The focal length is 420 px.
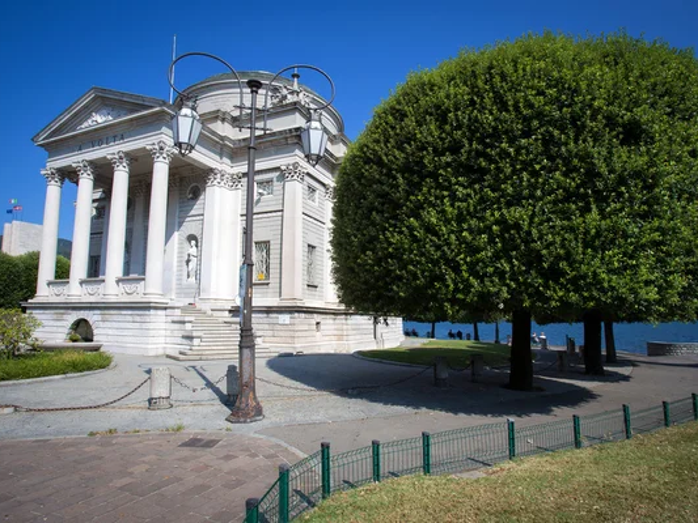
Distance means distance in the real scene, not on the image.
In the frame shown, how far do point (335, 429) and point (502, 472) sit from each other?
4162mm

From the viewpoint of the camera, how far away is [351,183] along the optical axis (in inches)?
551

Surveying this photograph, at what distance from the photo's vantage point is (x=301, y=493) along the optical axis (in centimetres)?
556

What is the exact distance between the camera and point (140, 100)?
24.5m

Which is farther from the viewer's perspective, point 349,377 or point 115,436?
point 349,377

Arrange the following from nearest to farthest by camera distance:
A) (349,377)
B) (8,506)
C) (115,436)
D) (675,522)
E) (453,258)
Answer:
(675,522) → (8,506) → (115,436) → (453,258) → (349,377)

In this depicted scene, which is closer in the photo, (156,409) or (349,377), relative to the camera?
(156,409)

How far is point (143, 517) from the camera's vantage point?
5.34 metres

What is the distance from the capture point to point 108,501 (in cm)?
579

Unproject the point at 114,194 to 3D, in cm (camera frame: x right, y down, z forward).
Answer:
(-1337, -385, 2474)

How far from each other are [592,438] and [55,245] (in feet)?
97.1

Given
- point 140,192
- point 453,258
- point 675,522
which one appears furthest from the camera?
point 140,192

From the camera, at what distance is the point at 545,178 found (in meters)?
9.92

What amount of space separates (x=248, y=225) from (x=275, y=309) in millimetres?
14475

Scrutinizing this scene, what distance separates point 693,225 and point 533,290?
4.53 m

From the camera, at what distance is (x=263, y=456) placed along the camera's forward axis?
7.55 meters

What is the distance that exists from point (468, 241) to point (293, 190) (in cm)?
1705

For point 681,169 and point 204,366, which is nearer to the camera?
point 681,169

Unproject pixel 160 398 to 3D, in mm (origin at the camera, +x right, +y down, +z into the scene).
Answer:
(-4965, 3614, 11382)

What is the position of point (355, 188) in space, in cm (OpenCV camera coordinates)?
(22, -233, 1365)

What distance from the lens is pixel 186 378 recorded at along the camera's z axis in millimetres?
15261

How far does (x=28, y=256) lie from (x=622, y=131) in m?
46.0

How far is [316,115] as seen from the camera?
12.2 metres
